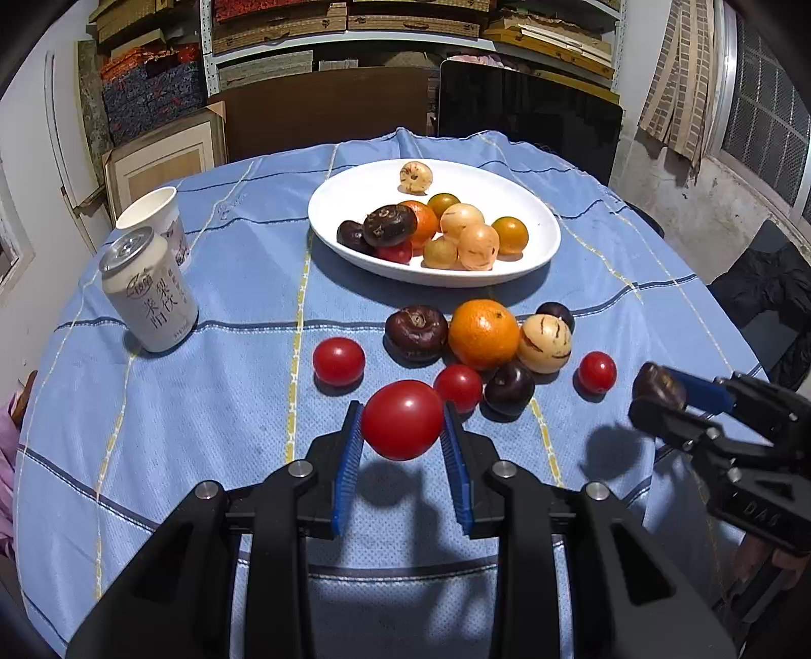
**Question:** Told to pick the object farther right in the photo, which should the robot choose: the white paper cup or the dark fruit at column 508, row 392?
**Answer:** the dark fruit

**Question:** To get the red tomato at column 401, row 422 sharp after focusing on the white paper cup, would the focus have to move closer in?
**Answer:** yes

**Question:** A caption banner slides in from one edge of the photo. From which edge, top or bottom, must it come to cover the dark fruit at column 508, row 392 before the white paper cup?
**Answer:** bottom

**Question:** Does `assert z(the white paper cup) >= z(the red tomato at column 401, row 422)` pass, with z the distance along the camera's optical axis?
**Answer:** yes

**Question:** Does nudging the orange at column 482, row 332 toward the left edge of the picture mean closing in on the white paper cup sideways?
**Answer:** yes

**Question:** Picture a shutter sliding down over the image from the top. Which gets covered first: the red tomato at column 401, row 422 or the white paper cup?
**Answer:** the white paper cup

